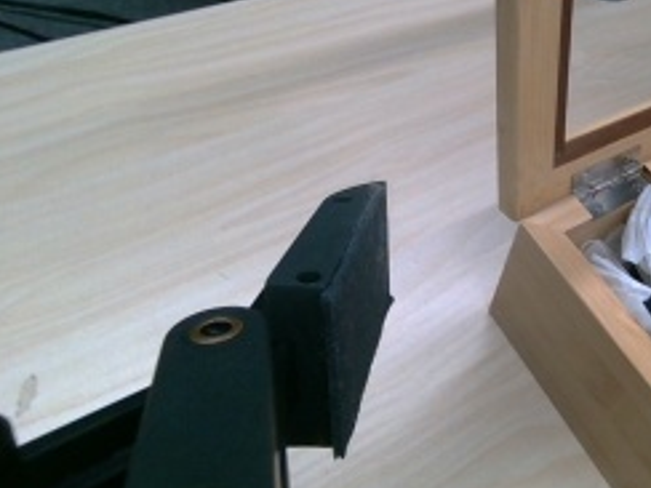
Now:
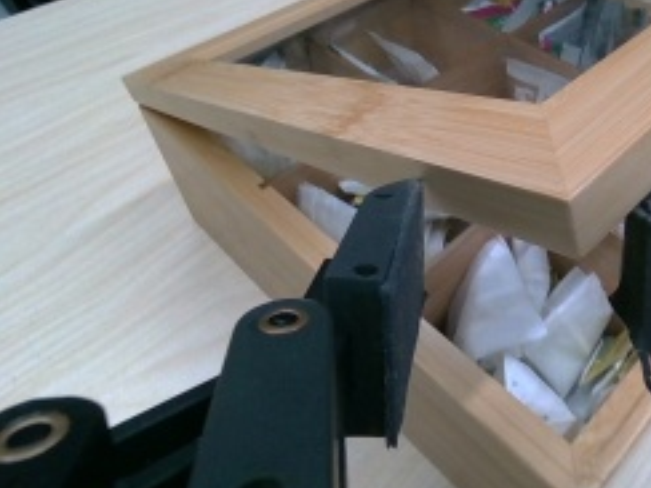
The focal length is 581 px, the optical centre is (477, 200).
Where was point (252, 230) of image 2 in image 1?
[646, 419]
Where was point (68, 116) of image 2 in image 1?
[350, 138]
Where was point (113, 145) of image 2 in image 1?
[399, 189]
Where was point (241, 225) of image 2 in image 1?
[625, 401]
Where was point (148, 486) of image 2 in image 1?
on the gripper
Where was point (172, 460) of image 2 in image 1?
on the gripper
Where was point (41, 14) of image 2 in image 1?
out of view
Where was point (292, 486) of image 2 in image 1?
on the gripper
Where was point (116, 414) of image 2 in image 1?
out of view
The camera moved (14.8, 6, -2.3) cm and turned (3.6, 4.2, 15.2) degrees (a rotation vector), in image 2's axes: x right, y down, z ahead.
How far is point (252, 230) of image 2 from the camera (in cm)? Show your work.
In image 1: (646, 419)
Lens distortion: small
Corrected for the turn = (646, 419) rotated by (-3.6, -4.2, -15.2) degrees = (660, 409)
Disparity in x = 660 - 252 = 408 px
Pixels from centre = 660 - 477 = 183 px
Depth = (focal length * move right - pixels from centre * move ahead) / disparity = (581 * 14.8 - 183 * (-2.3)) / 408 = (8598.8 - (-420.9)) / 408 = 9019.7 / 408 = 22.1 cm
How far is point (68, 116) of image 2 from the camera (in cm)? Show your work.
In image 1: (350, 138)
Lens distortion: small
Corrected for the turn = (350, 138) rotated by (-3.6, -4.2, -15.2) degrees = (298, 215)
Disparity in x = 298 - 68 = 230 px
Pixels from centre = 298 - 477 = -179 px
Depth = (focal length * move right - pixels from centre * move ahead) / disparity = (581 * 14.8 - (-179) * (-2.3)) / 230 = (8598.8 - 411.7) / 230 = 8187.1 / 230 = 35.6 cm
